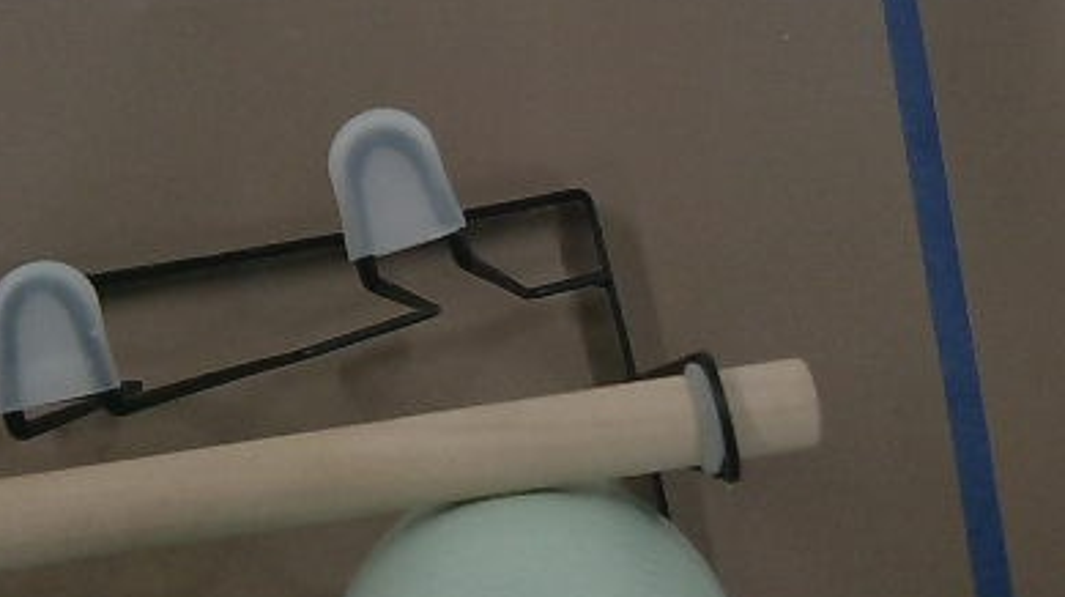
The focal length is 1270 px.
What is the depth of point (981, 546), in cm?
35.5
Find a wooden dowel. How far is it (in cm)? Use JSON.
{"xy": [639, 428], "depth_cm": 19.1}
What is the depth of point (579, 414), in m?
0.192
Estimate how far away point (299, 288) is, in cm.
37.9
